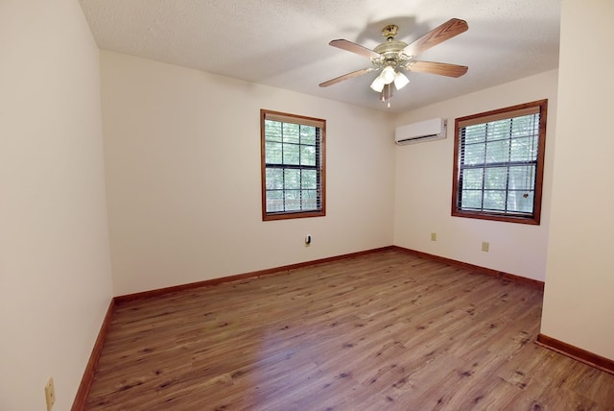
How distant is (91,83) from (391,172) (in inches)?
161

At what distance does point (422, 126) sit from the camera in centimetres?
384

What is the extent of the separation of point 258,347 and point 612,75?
286 centimetres

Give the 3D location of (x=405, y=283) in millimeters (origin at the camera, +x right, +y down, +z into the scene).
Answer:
(1184, 942, 3004)

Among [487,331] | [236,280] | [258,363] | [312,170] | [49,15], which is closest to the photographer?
[49,15]

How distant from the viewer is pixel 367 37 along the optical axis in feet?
6.93

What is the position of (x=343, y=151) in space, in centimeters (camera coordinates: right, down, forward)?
(57, -84, 388)

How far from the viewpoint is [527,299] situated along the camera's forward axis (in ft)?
8.48

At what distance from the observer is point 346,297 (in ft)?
8.68

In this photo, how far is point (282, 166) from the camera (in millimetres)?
3381

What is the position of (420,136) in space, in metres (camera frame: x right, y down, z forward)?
(1.78, -1.07, 3.90)

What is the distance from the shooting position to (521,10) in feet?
5.74

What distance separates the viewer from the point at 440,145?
149 inches

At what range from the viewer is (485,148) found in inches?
131

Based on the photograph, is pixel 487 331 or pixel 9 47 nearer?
pixel 9 47

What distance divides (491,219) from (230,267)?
3417 millimetres

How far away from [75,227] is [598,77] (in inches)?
129

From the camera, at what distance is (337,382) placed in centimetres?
150

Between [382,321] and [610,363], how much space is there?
4.52 ft

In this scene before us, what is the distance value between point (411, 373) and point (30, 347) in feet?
6.11

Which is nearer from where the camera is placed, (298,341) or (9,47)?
(9,47)

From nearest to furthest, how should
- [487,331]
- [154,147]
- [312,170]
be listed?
[487,331] < [154,147] < [312,170]

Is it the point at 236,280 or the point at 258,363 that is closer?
the point at 258,363
